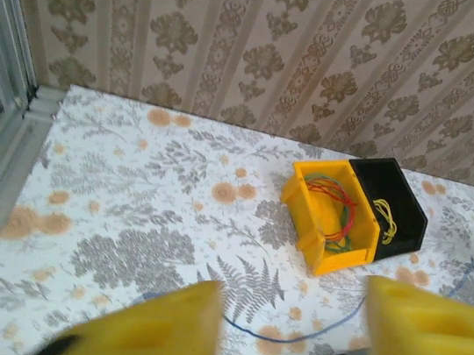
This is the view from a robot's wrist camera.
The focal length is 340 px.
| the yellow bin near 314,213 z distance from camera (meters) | 0.530 |
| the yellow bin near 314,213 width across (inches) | 5.1 |
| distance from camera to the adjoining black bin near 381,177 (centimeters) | 70.9 |
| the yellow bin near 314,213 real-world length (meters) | 0.183 |
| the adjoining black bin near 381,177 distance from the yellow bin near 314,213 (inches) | 9.5 |
